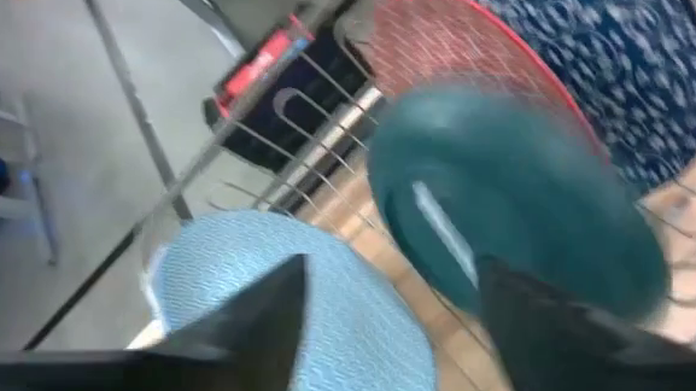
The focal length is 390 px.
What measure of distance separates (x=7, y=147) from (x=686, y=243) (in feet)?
11.540

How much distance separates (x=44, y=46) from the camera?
2.825m

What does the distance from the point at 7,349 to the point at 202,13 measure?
2086mm

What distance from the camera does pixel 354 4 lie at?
5.236ft

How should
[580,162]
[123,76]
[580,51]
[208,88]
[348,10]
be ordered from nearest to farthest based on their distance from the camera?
[580,162], [580,51], [348,10], [208,88], [123,76]

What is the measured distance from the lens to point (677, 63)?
0.180 metres

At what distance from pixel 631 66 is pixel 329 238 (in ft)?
0.869

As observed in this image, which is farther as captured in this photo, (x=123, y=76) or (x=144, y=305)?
(x=123, y=76)

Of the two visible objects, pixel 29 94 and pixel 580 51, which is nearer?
pixel 580 51

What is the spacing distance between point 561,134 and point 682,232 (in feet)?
0.682

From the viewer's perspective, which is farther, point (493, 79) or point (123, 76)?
point (123, 76)

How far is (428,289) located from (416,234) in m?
0.107

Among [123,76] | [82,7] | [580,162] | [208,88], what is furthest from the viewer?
[82,7]

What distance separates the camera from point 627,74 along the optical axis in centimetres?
20.8

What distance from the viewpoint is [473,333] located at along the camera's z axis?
330 mm

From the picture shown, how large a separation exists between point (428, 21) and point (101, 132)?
8.131 feet

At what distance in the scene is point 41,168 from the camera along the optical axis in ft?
8.081

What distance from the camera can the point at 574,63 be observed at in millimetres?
231

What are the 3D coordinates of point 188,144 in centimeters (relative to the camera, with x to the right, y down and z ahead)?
(-74.4, -23.9, 184.9)

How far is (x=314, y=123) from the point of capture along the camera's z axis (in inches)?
54.63

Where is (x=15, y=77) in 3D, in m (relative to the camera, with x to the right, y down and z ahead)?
(-2.448, -0.864, 2.929)

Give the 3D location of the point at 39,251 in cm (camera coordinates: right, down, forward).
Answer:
(-175.6, 32.0, 224.1)

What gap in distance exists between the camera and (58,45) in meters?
2.736
